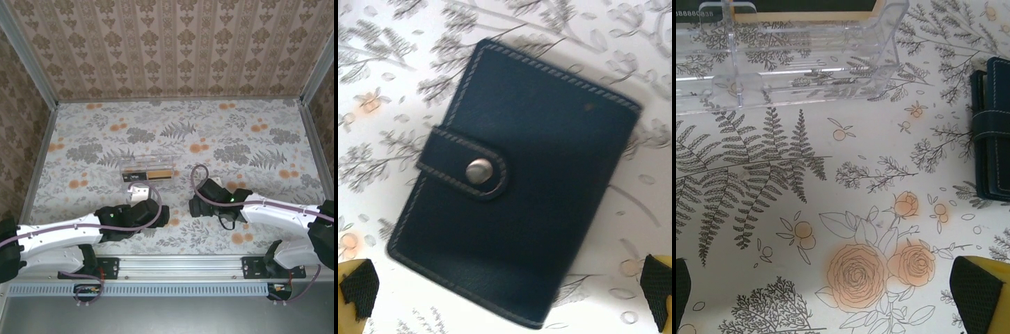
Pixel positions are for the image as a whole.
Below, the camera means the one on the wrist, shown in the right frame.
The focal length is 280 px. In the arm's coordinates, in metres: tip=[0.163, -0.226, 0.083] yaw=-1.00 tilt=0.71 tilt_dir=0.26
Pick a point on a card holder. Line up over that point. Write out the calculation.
Card holder: at (1006, 135)
Spot straight below the gripper: (787, 254)
Offset right in the image: about 0.149 m
Offset up in the image: about 0.077 m
Image right, in the arm's axes = (cos(yaw), sin(yaw)) = (cos(-1.00), sin(-1.00)) = (0.540, -0.841)
Image up, in the arm's axes = (-sin(yaw), cos(yaw)) = (0.841, 0.540)
Move = offset right * image right + offset up * image up = 0.149 * (0.540, -0.841) + 0.077 * (0.841, 0.540) = (0.145, -0.084) m
Goal = tip + move = (0.163, -0.226) + (0.145, -0.084) = (0.308, -0.310) m
Distance to move = sqrt(0.145^2 + (-0.084)^2) = 0.168 m
Lined up to begin with (within 0.02 m)? 0.168 >= 0.02, so no
